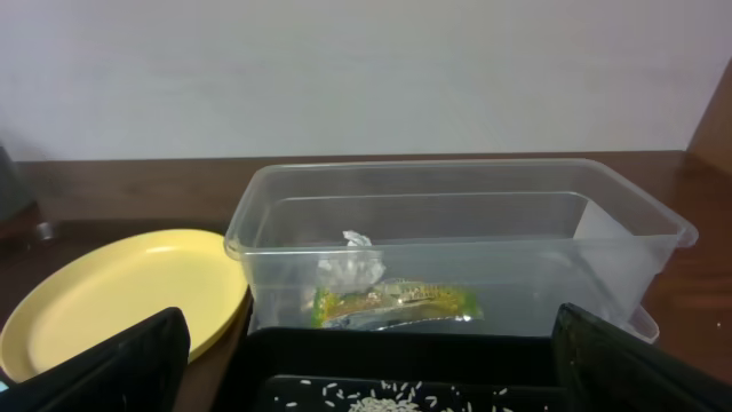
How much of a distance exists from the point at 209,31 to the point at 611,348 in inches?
23.31

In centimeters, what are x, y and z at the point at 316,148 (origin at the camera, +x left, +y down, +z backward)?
(7.7, -9.4, -62.1)

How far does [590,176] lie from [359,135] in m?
0.36

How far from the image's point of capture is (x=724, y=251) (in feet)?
1.27

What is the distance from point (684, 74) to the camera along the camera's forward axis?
564 mm

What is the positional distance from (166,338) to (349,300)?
0.680ft

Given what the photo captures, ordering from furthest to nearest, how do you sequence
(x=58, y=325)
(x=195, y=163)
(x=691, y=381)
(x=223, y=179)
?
1. (x=195, y=163)
2. (x=223, y=179)
3. (x=58, y=325)
4. (x=691, y=381)

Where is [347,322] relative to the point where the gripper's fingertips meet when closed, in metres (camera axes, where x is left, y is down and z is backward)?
(0.011, 0.053, -0.183)

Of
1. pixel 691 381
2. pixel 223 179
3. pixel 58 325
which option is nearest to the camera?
pixel 691 381

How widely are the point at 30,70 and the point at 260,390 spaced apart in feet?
2.01

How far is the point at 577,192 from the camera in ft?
1.15

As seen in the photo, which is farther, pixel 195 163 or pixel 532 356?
pixel 195 163

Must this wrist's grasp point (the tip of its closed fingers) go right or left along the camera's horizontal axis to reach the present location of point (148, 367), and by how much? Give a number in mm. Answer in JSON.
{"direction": "left", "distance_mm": 45}

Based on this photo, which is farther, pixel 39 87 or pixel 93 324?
pixel 39 87

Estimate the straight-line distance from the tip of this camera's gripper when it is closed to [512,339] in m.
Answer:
0.19

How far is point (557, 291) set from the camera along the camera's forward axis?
272 mm

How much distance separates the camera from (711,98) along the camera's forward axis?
582 mm

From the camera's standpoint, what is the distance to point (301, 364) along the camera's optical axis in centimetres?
26.4

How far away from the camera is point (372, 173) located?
13.45 inches

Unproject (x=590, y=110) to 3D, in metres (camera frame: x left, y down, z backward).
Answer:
(-0.367, -0.151, -0.592)

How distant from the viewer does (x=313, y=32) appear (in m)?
0.53

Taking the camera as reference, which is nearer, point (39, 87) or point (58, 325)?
point (58, 325)

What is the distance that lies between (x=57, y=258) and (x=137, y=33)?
0.33 m

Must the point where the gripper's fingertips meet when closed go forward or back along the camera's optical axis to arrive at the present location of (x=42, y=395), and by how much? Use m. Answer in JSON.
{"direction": "back", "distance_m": 0.041}

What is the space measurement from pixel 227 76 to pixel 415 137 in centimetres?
30.9

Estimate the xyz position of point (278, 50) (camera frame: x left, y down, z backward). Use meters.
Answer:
(0.123, -0.224, -0.540)

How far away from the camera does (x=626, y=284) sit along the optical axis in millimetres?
275
